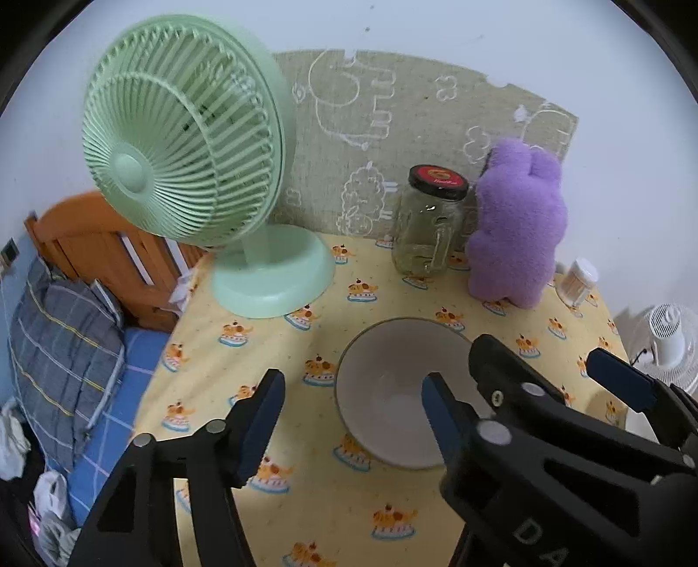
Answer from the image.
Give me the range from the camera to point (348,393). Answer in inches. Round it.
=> 7 inches, roughly.
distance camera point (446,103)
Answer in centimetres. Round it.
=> Roughly 25 centimetres from the viewpoint.
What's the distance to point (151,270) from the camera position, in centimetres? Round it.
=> I'd say 50 centimetres.
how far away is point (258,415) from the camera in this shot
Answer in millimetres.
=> It's about 81 millimetres away.
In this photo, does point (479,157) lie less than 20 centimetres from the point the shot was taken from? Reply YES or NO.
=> NO
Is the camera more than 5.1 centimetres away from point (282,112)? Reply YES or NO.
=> YES
